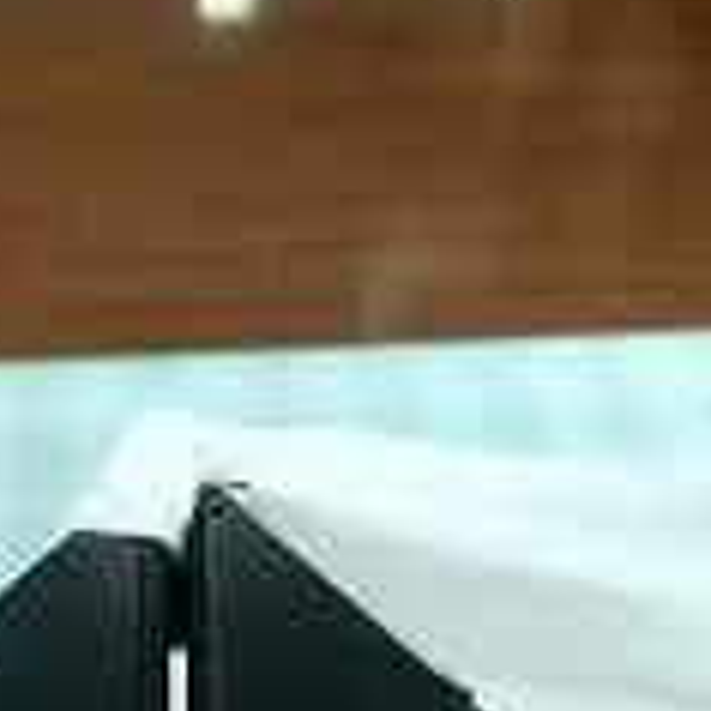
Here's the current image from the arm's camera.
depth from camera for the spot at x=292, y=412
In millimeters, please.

Somewhere near 944 mm.

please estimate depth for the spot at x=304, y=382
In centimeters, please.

I'd say 96.5 cm.

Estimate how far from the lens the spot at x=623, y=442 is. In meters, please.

I'd say 0.965 m.

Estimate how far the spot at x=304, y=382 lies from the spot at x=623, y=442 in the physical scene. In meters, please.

Approximately 0.210 m.

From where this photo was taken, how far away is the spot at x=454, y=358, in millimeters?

That's 1001 mm.

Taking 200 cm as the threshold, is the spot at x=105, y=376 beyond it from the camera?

No

